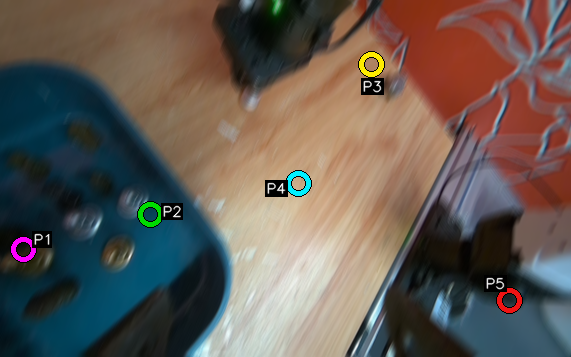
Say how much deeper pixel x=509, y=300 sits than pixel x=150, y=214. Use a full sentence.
Relative to pixel x=150, y=214, pixel x=509, y=300 is further back by 5.5 cm.

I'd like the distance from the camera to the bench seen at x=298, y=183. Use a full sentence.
The z-distance from the camera to the bench seen at x=298, y=183 is 31.2 cm.

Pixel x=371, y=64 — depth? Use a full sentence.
The range from the camera to pixel x=371, y=64 is 43.1 cm.

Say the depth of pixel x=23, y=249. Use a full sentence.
From where the picture was taken, pixel x=23, y=249 is about 17.3 cm away.

